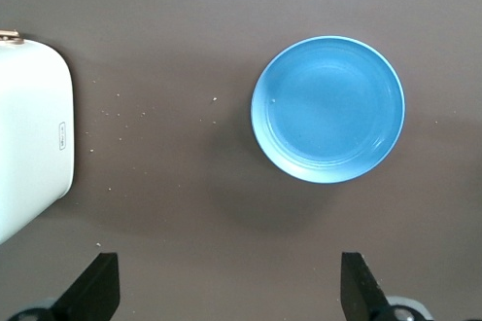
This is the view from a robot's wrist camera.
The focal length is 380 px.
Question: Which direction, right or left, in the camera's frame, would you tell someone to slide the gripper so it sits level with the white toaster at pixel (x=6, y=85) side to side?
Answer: left

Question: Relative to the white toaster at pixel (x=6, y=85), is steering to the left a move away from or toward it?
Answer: toward

